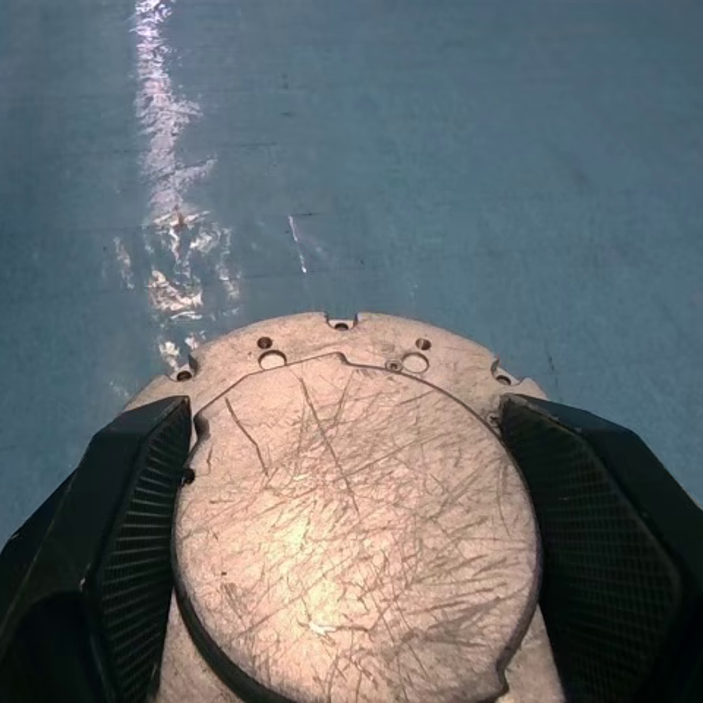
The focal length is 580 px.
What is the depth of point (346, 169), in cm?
19.4
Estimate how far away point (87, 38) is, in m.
0.23
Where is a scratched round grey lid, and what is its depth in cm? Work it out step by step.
Pixel: (358, 542)
Opposite edges: (176, 527), (535, 527)
Apparent size = 535 - 176 = 359 px
Real size ≈ 5.2 cm
Distance from the camera = focal length * real size / apparent size = 580 * 5.2 / 359 = 8.4 cm
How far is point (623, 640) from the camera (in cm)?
6.6
